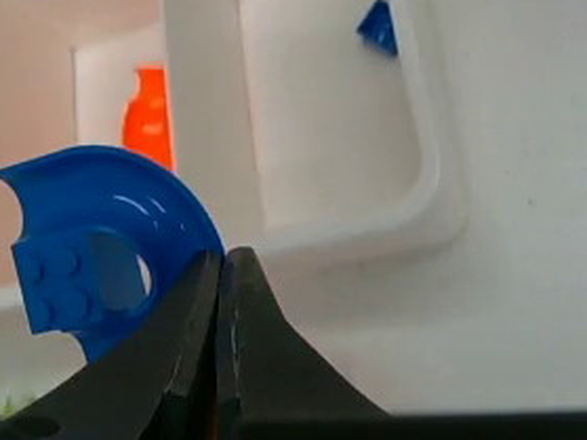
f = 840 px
Estimate depth: point 13,24. (Unit: millimeters) Format: JSON

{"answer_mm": 338}

Can you tell how far point 268,24 is from the camera? (Unit: millimeters) Format: JSON

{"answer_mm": 336}

Say how far point 245,180 is from point 417,62. (Unit: millimeters) Format: JSON

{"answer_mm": 116}

How far back from the lens is point 343,194? (Unit: millimeters) Format: JSON

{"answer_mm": 313}

I want to know how far point 383,17 is from point 268,24. (Unit: millimeters) Format: JSON

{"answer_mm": 53}

what's the real distance point 13,24 to point 461,152
(Unit: millimeters) Format: JSON

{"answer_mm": 190}

Work out whether point 417,62 or point 245,180 is the more distant one. Format: JSON

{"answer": "point 245,180"}

camera to point 461,152 distance pls
(Unit: millimeters) Format: JSON

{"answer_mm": 300}

